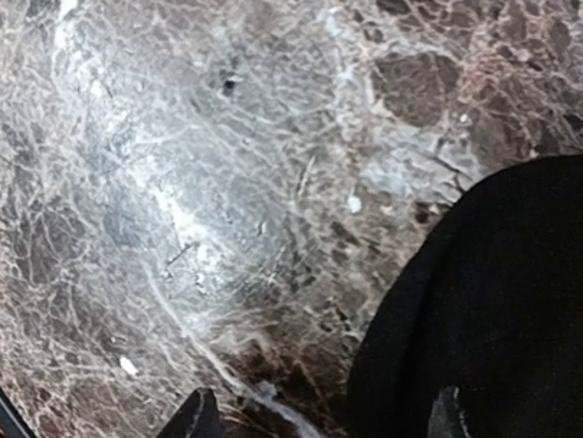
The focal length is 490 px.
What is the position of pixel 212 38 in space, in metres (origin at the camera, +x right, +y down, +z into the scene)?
(-0.017, -0.037, 0.095)

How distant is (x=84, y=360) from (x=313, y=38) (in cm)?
9.0

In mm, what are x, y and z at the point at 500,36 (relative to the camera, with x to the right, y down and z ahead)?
(42, -37, 90)

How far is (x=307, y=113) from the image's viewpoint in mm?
96

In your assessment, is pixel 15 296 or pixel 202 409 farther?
pixel 15 296

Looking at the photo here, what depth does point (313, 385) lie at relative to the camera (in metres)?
0.104

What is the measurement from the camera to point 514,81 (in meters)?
0.091

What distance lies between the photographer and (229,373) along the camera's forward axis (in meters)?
0.106

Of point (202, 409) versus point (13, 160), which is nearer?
point (202, 409)

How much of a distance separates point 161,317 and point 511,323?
0.075m

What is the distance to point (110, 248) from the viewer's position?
104 millimetres

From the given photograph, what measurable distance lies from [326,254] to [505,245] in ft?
0.121

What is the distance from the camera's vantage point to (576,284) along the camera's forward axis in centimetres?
9.3

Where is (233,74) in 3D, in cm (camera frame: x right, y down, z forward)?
(-1.2, -2.9, 9.6)

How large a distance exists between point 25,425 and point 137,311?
0.054m

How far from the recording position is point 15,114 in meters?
0.102

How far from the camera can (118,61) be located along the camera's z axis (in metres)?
0.098

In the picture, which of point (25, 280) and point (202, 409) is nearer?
point (202, 409)

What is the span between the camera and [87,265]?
0.105m

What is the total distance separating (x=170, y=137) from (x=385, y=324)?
59 mm
